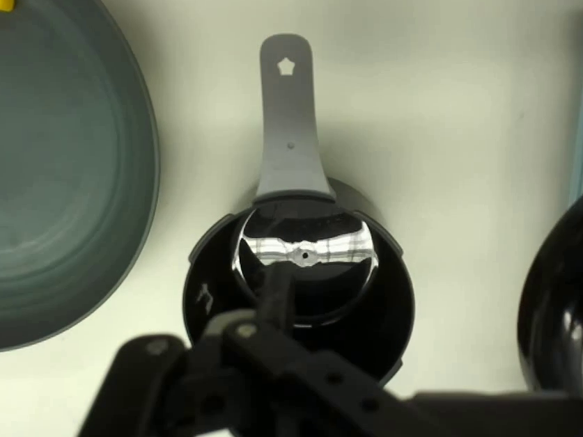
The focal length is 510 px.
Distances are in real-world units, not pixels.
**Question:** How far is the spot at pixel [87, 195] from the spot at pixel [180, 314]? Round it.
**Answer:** approximately 10 centimeters

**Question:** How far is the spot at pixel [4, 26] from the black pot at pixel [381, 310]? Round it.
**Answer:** approximately 27 centimeters

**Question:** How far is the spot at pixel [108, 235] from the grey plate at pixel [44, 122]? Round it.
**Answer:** approximately 8 centimeters

